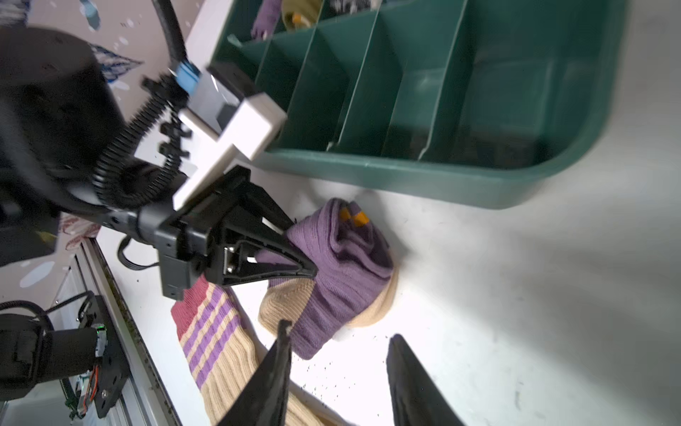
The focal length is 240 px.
Question: What side-to-side motion aligns the claw with the green organizer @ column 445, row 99 (millimeters)?
Answer: 68 mm to the right

Question: How far does the hand have to reach forward to get level with the green organizer (millimeters)?
Answer: about 99 mm

Question: In the eye-in-hand camera, how far vertically is the green organizer from the gripper's approach line (millimeters)?
Answer: 77 mm up

